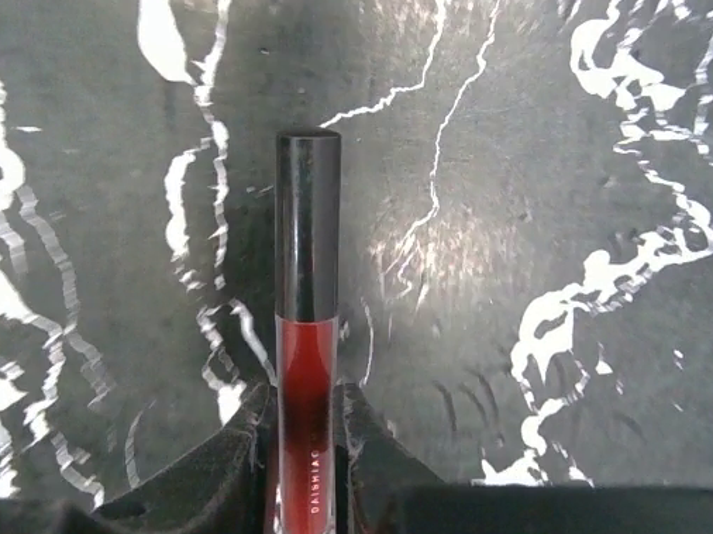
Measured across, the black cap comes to 13 mm.
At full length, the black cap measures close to 40 mm.
